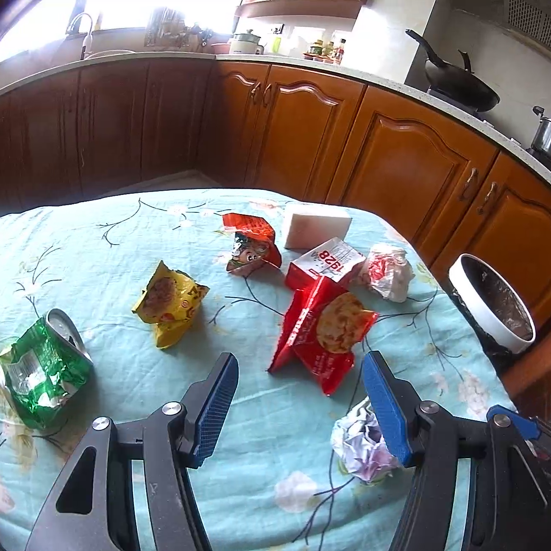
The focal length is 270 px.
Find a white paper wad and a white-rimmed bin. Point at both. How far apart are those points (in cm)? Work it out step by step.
White paper wad: pixel (388, 271), depth ≈ 27.6 cm
White-rimmed bin: pixel (483, 310), depth ≈ 28.8 cm
Offset across the image ≈ 15.4 cm
Depth offset = 28.8 - 27.6 = 1.2 cm
Straight-line distance = √(offset across the image² + depth offset²) = √(15.4² + 1.2²) = 15.4 cm
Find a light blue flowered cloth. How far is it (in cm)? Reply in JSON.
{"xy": [106, 263], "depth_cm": 22.2}
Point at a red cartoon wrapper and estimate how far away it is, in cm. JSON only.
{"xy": [252, 246], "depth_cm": 26.3}
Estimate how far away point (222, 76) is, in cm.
89.3
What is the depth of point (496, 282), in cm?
39.4
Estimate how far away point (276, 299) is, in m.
0.257
